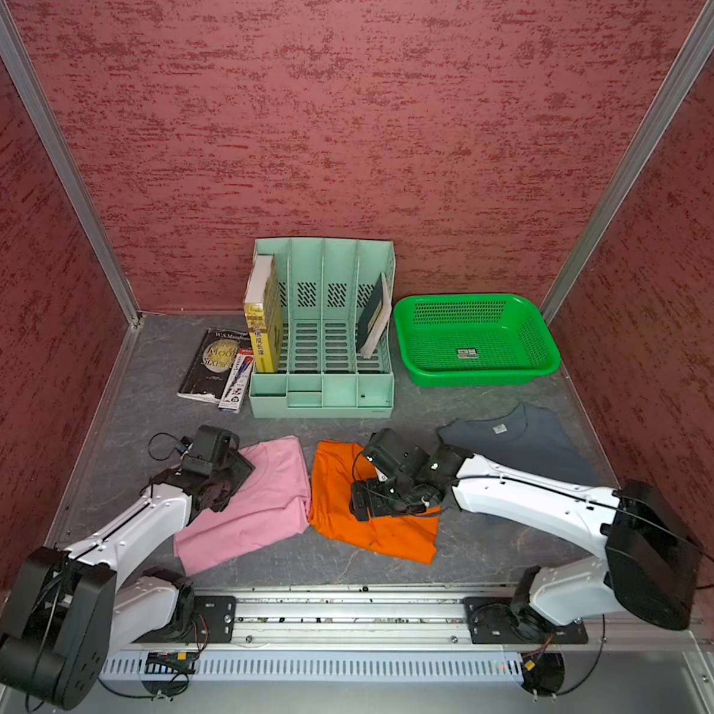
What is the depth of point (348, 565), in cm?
81.7
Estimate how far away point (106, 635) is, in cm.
43.9
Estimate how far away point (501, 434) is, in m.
0.977
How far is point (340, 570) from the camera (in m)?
0.810
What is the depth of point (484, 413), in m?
1.032
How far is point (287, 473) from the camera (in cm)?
91.1
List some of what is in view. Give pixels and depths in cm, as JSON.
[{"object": "green plastic basket", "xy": [444, 341], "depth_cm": 117.1}, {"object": "black book with gold emblem", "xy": [206, 376], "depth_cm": 106.8}, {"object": "thin book in organizer", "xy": [375, 320], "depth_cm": 102.9}, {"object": "yellow book", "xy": [266, 319], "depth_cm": 91.0}, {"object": "white red blue booklet", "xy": [238, 378], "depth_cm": 104.8}, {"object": "mint green file organizer", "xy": [337, 322], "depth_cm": 120.5}]
